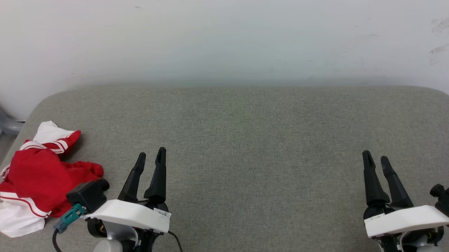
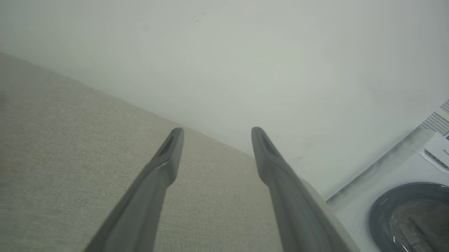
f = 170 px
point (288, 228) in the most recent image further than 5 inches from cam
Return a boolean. False
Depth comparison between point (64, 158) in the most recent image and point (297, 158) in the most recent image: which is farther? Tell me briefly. It would be point (297, 158) in the most recent image.
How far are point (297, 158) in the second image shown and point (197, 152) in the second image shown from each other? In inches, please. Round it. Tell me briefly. About 26 inches, straight-line.
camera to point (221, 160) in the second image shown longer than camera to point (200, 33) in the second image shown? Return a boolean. False
